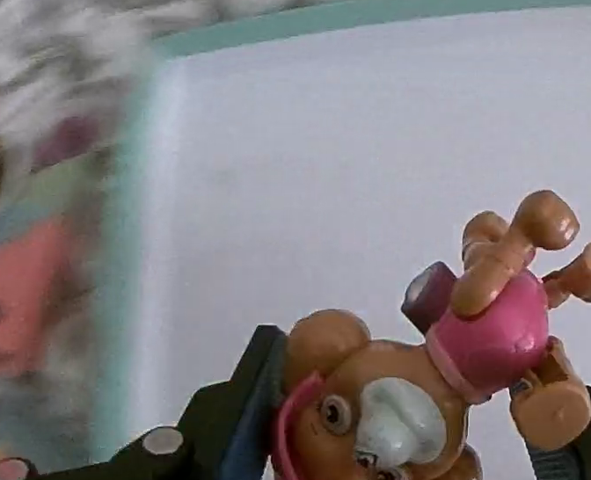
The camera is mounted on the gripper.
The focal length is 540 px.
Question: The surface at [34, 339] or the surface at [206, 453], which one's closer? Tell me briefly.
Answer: The surface at [206, 453], by the look of it.

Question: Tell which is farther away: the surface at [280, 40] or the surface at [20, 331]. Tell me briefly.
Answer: The surface at [280, 40] sits farther back.

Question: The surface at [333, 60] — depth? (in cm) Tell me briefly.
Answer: Around 24.3 cm.

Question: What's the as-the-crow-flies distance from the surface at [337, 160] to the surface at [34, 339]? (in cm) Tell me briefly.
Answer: approx 14.8 cm

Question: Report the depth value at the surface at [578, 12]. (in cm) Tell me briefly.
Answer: About 21.4 cm from the camera.

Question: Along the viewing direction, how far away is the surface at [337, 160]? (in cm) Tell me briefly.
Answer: Its depth is about 21.9 cm.

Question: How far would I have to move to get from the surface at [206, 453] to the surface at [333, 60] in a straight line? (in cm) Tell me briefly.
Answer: Around 20.1 cm.

